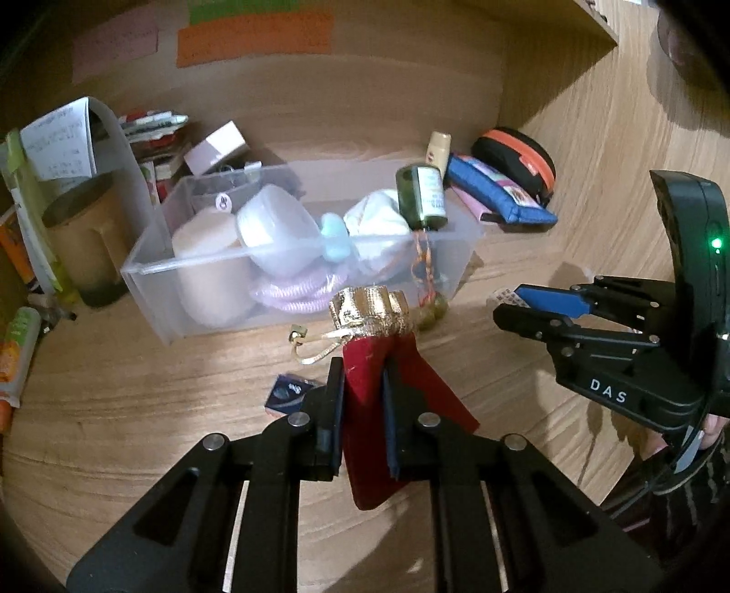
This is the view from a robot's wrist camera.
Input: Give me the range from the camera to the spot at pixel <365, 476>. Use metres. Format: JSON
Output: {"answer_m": 0.091}
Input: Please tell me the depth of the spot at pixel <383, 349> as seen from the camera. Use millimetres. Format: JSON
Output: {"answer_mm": 112}
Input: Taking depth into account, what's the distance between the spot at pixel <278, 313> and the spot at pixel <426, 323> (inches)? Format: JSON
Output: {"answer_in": 4.3}
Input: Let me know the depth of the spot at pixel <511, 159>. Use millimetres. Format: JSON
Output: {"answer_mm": 323}
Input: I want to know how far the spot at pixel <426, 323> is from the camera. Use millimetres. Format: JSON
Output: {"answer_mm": 207}
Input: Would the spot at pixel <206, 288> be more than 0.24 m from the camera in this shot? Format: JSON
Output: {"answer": false}
